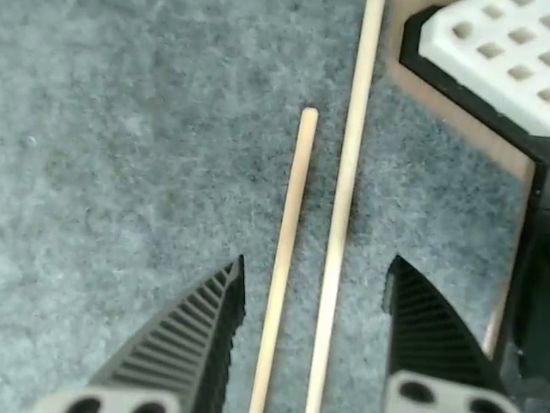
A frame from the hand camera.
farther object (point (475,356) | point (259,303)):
point (259,303)
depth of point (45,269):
15.7cm
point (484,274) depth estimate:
14.1cm
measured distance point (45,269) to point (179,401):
11.3cm
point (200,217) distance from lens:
14.7cm
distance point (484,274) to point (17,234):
17.9cm
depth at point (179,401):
7.2cm
